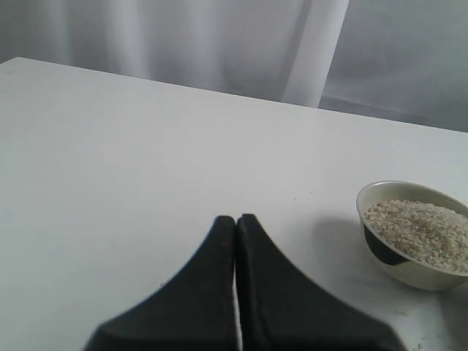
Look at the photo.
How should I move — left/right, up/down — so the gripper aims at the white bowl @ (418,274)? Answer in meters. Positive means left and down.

-0.151, +0.122

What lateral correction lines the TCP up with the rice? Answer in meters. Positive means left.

-0.180

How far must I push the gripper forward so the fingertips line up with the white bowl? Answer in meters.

0.146

